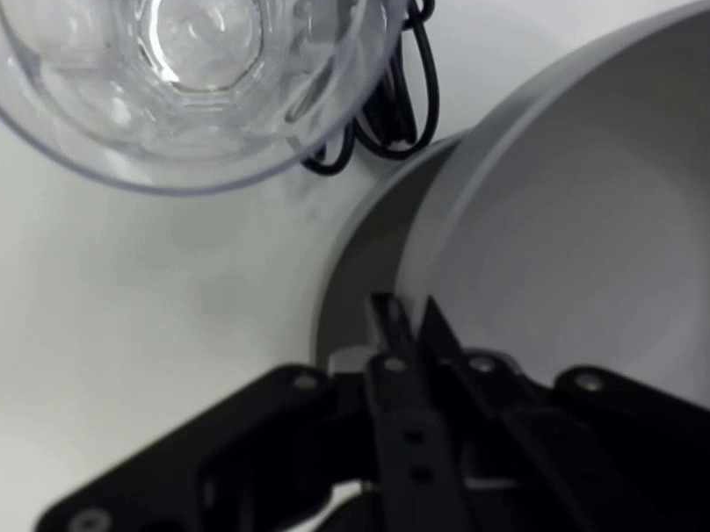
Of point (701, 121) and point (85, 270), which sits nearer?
point (701, 121)

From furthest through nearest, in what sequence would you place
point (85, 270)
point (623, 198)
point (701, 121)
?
1. point (85, 270)
2. point (623, 198)
3. point (701, 121)

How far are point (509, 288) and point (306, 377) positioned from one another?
13.3 cm

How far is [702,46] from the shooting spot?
0.181 meters

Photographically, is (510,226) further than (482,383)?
Yes

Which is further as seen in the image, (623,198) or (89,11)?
(89,11)

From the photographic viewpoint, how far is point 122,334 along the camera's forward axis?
0.290 meters

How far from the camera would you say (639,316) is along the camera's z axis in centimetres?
25.2

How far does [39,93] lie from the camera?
0.139 meters

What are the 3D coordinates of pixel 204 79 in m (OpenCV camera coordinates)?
(-0.063, -0.078, 0.265)

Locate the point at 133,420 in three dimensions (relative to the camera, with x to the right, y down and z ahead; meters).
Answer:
(-0.107, 0.075, 0.301)

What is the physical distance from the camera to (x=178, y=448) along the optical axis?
99 mm

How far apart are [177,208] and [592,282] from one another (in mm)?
172

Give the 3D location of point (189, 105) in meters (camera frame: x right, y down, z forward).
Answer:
(-0.070, -0.068, 0.266)

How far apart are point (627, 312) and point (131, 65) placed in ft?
0.713

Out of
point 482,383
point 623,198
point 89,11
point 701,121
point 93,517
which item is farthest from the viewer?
point 89,11

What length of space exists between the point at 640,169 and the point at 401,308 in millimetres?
113

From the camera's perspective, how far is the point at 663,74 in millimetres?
191

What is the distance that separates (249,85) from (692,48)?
158 mm

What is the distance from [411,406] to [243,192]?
0.193 meters

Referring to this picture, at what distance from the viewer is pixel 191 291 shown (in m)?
0.291

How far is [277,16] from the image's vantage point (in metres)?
0.262

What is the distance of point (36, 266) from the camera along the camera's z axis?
275mm
